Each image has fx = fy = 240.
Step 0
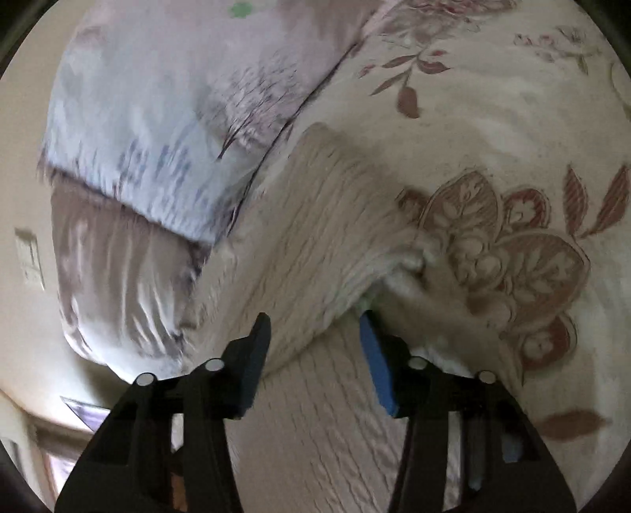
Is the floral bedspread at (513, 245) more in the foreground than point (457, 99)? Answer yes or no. Yes
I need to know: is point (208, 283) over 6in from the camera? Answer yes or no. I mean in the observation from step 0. Yes
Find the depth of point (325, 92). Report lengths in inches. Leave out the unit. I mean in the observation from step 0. 9.2
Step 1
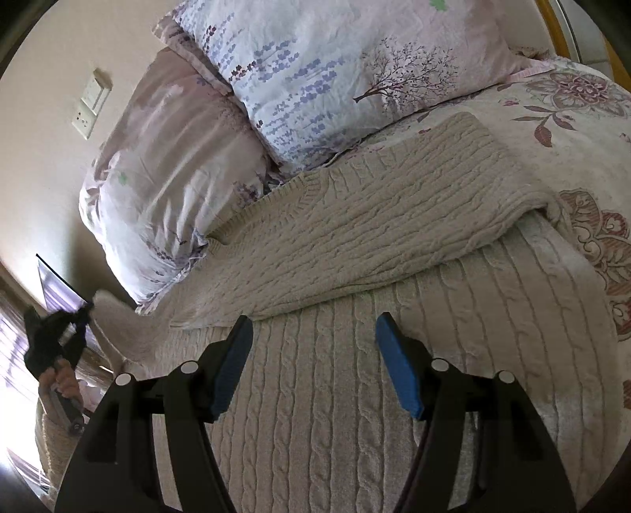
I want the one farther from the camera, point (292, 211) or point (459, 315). point (292, 211)
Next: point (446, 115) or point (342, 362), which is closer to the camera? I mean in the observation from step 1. point (342, 362)
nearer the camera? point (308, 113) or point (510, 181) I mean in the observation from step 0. point (510, 181)
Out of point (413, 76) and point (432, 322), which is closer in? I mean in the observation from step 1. point (432, 322)
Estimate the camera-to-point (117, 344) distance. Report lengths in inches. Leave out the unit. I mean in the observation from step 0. 12.7
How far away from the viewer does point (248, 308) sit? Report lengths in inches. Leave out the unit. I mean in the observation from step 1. 8.5
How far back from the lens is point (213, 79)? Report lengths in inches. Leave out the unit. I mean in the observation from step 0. 7.4
